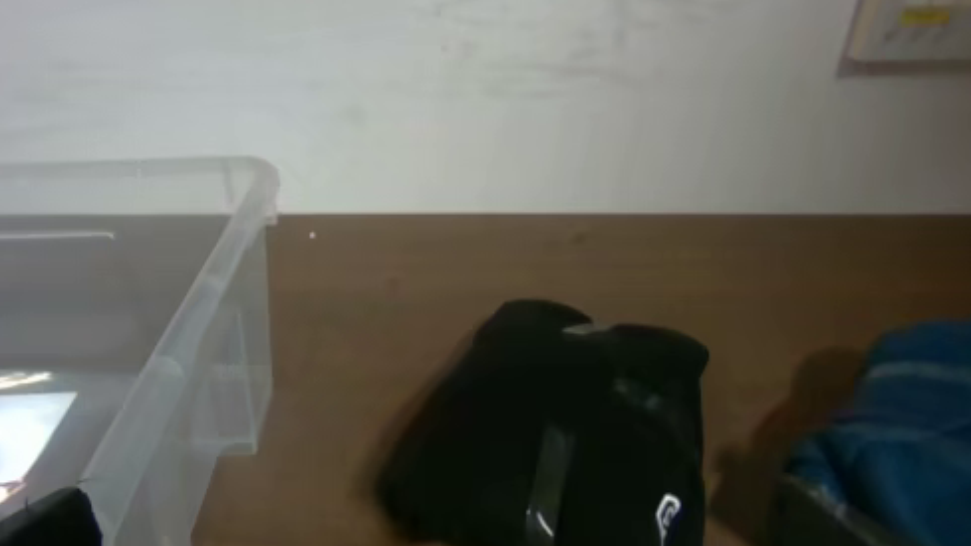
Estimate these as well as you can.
Q1. What is the camera-frame offset (left/right, up/down, forward/back) of the black fabric at [600, 382] relative to the container at [22, 356]? A rough figure will do.
A1. Right: 13 in; down: 0 in; back: 4 in.

Q2. Would carrying the blue garment at [928, 455] to the container at [22, 356] move it farther from the camera or closer to the camera?
A2. Farther.

Q3. Moving the black fabric at [600, 382] toward the blue garment at [928, 455]: is that a move to the left or to the right in this view?
A3. Right.

Q4. With respect to the picture, does the container at [22, 356] head down or up to reach the blue garment at [928, 455]?
A4. Down.

